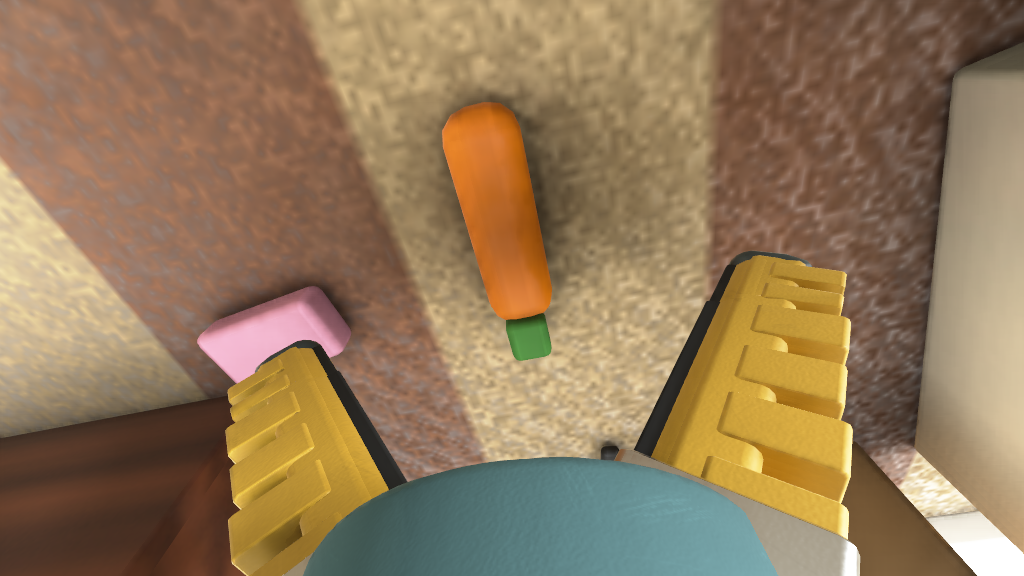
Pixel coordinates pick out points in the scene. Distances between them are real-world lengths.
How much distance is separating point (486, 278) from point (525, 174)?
0.038 m

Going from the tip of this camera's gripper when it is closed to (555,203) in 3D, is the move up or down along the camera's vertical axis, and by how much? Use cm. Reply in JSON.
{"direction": "up", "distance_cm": 4.6}

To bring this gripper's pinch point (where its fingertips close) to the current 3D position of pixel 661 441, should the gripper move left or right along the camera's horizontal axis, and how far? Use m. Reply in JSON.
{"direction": "right", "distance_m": 0.021}

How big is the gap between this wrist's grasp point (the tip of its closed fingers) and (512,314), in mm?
25

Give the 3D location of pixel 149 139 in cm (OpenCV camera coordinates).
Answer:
(-11.9, -4.9, 12.9)

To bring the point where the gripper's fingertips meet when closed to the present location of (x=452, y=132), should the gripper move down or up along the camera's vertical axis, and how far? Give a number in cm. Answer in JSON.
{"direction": "up", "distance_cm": 5.9}

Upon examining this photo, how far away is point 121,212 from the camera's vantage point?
142 mm

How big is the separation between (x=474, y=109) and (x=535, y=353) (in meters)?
0.085

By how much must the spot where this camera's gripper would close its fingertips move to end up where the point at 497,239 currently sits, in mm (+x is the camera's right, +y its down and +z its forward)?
(-8, -31, 8)

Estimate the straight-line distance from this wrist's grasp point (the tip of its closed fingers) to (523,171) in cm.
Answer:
5.1

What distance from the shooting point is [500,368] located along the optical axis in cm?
18.2

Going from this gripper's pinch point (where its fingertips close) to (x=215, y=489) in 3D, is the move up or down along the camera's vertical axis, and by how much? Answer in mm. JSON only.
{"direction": "down", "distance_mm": 63}

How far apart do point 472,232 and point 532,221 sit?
0.020 meters

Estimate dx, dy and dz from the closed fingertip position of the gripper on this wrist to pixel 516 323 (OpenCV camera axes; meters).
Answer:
(-0.002, -0.003, 0.025)

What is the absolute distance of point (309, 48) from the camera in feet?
0.384

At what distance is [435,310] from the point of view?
165 millimetres

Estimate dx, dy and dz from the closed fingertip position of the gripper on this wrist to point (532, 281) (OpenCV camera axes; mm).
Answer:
(4, -18, 17)

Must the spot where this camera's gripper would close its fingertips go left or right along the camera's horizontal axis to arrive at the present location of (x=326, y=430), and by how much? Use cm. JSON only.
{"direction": "left", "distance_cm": 4.1}

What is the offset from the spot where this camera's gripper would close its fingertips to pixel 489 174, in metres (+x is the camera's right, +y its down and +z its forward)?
(-0.010, -0.049, -0.002)

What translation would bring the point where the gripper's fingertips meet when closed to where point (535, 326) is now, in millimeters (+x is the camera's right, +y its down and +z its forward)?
(5, -2, 24)
